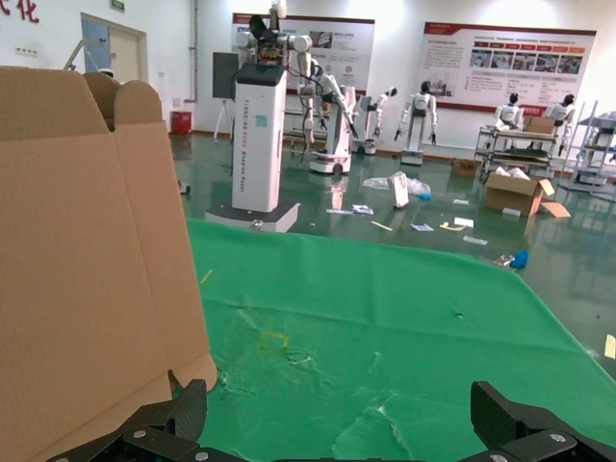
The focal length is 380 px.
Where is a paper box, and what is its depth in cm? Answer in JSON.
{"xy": [512, 192], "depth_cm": 415.9}
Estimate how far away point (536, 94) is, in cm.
555.7
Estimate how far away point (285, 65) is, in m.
2.387
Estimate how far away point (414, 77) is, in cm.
590.9
